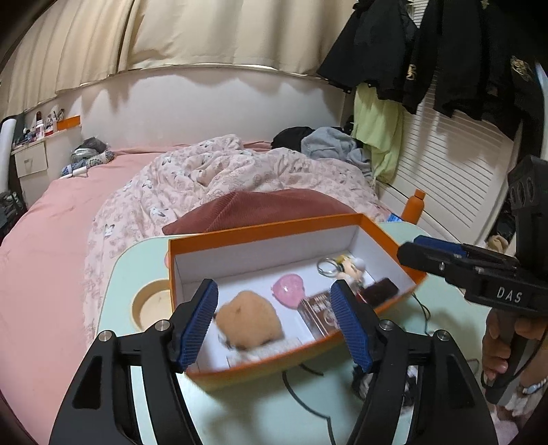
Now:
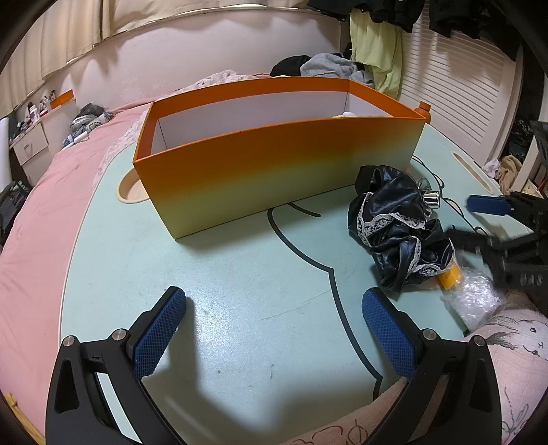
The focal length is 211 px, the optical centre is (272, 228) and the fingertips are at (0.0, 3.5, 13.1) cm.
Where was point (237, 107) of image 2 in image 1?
[248, 250]
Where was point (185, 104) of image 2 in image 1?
[202, 245]
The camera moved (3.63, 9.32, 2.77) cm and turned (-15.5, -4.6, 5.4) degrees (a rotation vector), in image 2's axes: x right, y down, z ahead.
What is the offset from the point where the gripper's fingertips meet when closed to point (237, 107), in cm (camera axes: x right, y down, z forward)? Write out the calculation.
Match in image 1: (248, 250)
Lens distortion: too large to triangulate
Depth ≈ 19.9 cm
Right of the camera ≈ -3.7 cm
Down from the camera ≈ -13.1 cm
From the fingertips = (right, down, depth) - fingertips = (-3.7, -13.1, 19.9) - (0.0, 3.5, 13.1) = (-3.7, -16.6, 6.8) cm
Between the fingers? no
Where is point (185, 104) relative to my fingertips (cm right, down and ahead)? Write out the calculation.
Match in image 1: (202, 245)
Lens distortion: too large to triangulate
Depth ≈ 17.4 cm
Right of the camera ≈ -8.8 cm
Down from the camera ≈ -12.6 cm
From the fingertips = (right, down, depth) - fingertips = (-8.8, -12.6, 17.4) - (0.0, 3.5, 13.1) = (-8.8, -16.1, 4.3) cm
Between the fingers? no
